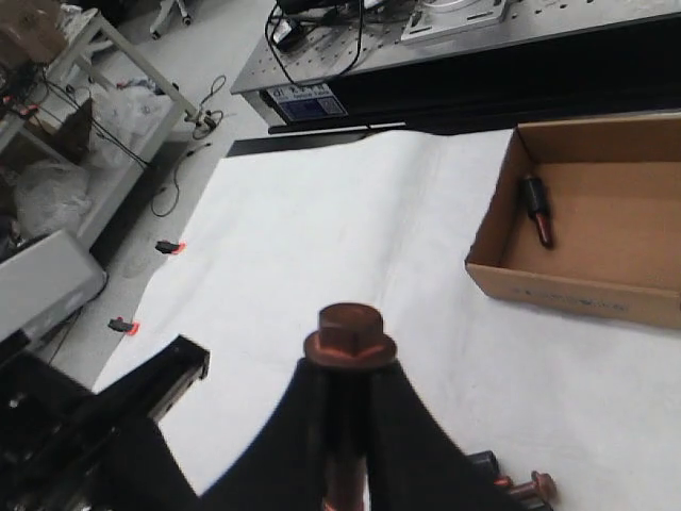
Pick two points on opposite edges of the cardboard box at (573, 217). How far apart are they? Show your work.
Real size ≈ 15.9 cm
Edge pixels: (573, 121), (573, 311)
Apparent size = 311 - 121 = 190 px
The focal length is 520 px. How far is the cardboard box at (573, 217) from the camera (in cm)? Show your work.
Depth = focal length × real size / apparent size = 520 × 15.9 / 190 = 43.5 cm
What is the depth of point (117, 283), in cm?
211.1
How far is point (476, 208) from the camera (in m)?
0.495
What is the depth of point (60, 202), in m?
2.134
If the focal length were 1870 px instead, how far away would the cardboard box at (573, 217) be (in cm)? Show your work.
Depth = focal length × real size / apparent size = 1870 × 15.9 / 190 = 156.5 cm
